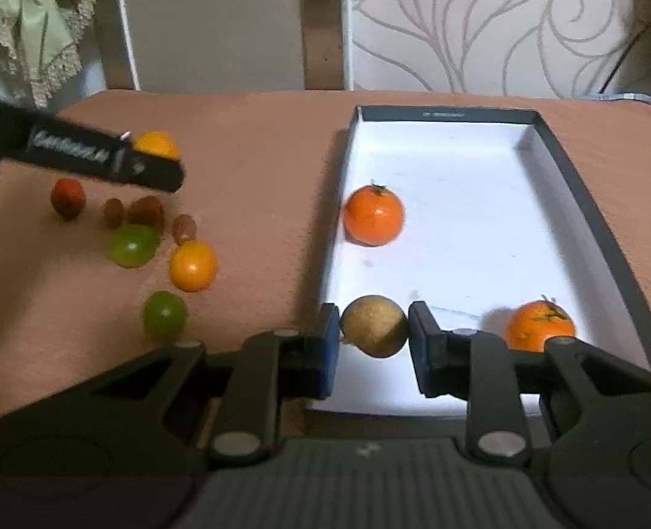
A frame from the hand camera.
**distance from the spot at pixel x=38, y=72 to the spot at pixel x=400, y=328, in inches? Round it. Digits only.**
25

**Which lies at the greater depth: the spot at pixel x=103, y=395 or the spot at pixel x=400, y=328?**
spot at pixel x=400, y=328

**Estimate the true distance between the spot at pixel x=627, y=396 and the spot at pixel x=293, y=158. (Unit: inches) Round it. Digits only.**
15

**closer one? the spot at pixel x=565, y=461 / the spot at pixel x=293, y=158**
spot at pixel x=565, y=461

